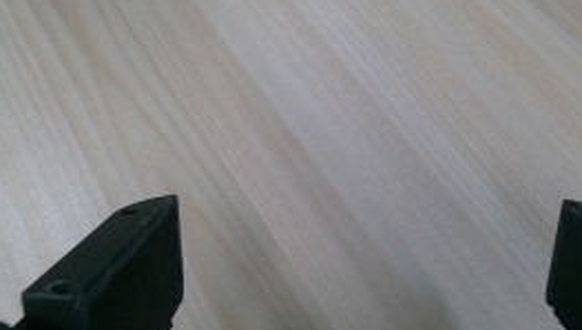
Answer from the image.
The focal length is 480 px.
Along the camera's viewing axis, the spot at pixel (x=470, y=32) is 160 mm out.
The spot at pixel (x=560, y=196) appears at a camera distance of 137 mm.
In this image, the depth of the spot at pixel (x=408, y=238) is roughly 134 mm.
The real-world distance between the spot at pixel (x=408, y=238) and the spot at pixel (x=470, y=32) is approximately 75 mm.
Relative to the camera, the spot at pixel (x=76, y=127) sits at a depth of 150 mm.
The distance between the lens and the spot at pixel (x=193, y=83) is 155 mm.
A string stretched from the spot at pixel (x=538, y=162) to the spot at pixel (x=76, y=127) would measure 140 mm.
